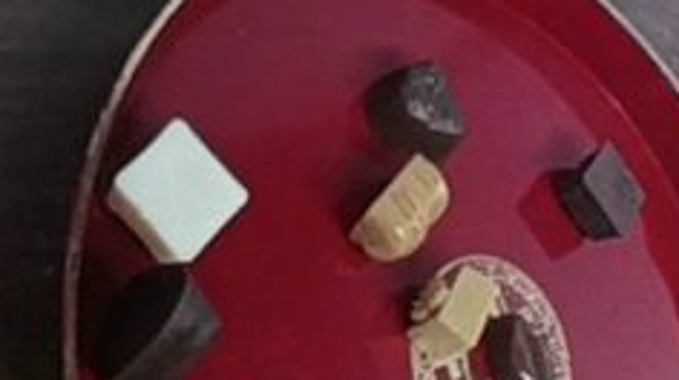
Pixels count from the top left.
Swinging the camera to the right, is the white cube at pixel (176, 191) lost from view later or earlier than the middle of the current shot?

earlier

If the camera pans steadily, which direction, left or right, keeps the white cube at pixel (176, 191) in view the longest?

left

